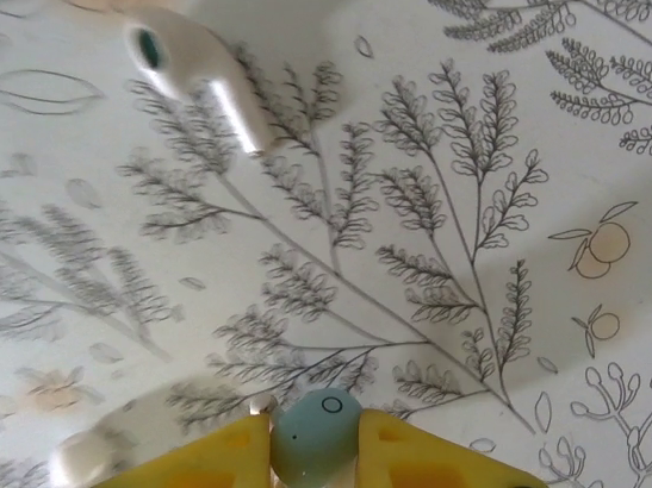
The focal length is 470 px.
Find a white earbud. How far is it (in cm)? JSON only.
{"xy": [190, 66], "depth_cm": 8.1}
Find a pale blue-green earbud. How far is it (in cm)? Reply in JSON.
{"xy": [321, 436], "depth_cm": 8.6}
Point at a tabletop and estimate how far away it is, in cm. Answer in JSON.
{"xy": [494, 155], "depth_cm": 9.7}
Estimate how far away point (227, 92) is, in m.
0.087
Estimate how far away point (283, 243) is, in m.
0.101
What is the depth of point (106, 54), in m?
0.090
